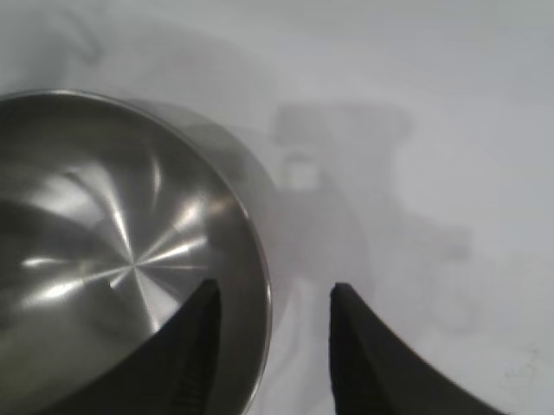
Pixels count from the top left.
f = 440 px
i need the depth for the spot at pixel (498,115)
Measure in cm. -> about 33.7 cm
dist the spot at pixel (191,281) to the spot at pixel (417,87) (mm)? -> about 229 mm
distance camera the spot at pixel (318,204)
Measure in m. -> about 0.355 m
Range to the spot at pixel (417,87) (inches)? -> about 13.5 in
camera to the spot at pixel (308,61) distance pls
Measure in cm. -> about 35.4 cm
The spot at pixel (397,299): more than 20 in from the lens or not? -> nope
